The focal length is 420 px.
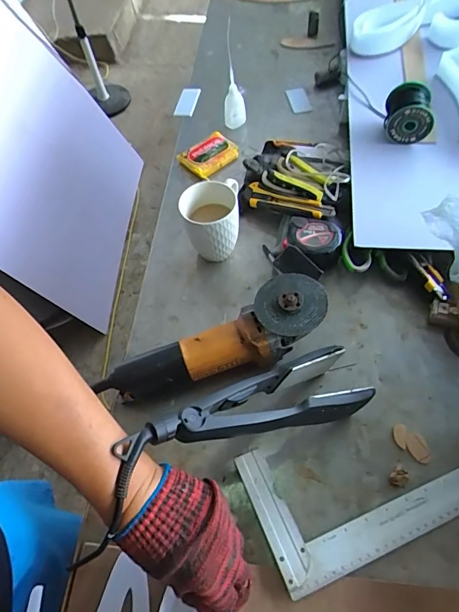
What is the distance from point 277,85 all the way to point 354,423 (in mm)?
772

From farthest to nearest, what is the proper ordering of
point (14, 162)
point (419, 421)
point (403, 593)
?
point (14, 162) > point (419, 421) > point (403, 593)

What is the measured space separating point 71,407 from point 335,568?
309 mm

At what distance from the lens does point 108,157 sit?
174.1 centimetres

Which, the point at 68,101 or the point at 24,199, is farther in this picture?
the point at 24,199

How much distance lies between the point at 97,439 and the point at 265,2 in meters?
1.217

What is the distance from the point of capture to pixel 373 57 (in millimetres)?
852

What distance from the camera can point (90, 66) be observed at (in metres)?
2.036

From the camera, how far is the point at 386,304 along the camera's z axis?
60.7 centimetres

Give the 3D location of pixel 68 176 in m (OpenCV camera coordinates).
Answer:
(-0.664, -0.536, 1.738)

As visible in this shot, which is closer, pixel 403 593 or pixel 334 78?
pixel 403 593

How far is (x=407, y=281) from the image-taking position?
2.017 feet

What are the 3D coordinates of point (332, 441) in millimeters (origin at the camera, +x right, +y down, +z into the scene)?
(126, 166, 514)

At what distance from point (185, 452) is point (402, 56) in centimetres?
88.9

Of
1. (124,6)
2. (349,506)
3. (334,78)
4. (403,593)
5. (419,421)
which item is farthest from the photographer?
(124,6)

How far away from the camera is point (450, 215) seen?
1.481ft

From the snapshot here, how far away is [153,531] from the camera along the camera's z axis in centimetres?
34.8

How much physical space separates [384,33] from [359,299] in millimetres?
580

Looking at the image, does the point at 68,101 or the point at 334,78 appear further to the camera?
the point at 68,101

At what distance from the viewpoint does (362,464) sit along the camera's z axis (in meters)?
0.493

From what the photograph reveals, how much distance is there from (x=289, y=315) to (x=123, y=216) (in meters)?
1.439

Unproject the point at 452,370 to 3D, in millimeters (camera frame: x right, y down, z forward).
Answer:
(293, 85, 552)

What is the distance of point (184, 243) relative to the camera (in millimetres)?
698
